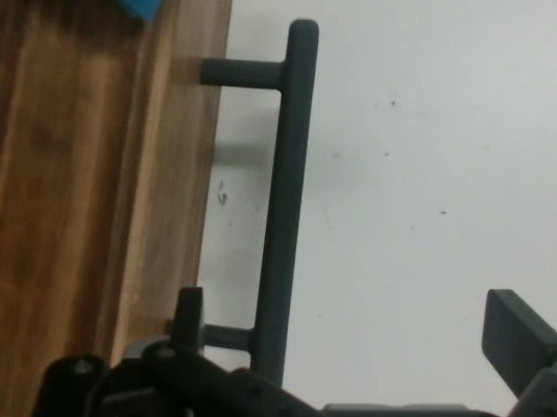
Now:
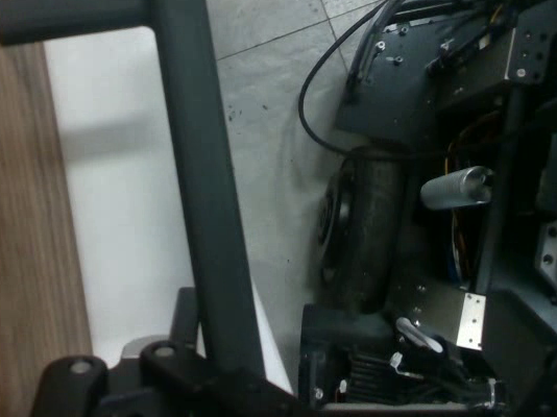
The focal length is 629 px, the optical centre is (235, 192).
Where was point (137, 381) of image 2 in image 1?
on the gripper
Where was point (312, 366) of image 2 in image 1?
out of view
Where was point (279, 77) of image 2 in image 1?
out of view
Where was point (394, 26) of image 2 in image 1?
out of view
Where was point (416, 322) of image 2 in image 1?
out of view
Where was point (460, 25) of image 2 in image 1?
out of view
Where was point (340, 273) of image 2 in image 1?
out of view
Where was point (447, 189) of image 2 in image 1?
out of view
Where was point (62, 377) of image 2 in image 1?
on the gripper
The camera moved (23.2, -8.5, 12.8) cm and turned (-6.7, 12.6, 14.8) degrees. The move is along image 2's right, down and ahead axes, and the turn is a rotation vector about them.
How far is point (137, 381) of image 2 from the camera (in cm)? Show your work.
Same point in image 1: it moves with the camera, so can't triangulate
Estimated depth ≈ 12.8 cm
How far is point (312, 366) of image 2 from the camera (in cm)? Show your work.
Same point in image 1: out of view, so can't triangulate
Estimated depth ≈ 66.9 cm
